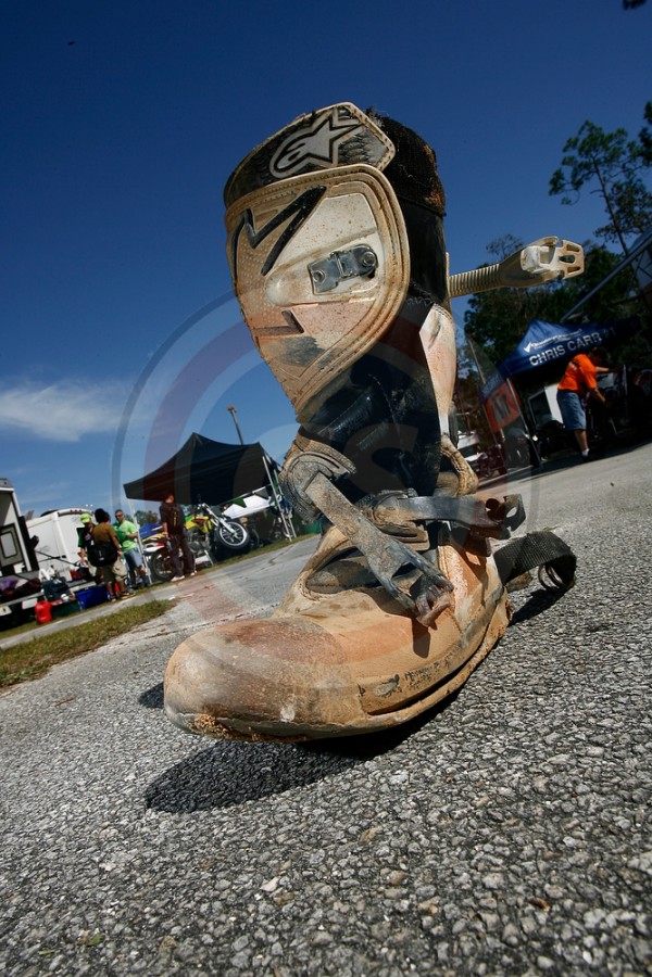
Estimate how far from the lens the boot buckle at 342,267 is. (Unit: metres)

0.467

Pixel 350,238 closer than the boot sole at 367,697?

No.

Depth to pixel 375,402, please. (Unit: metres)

0.518

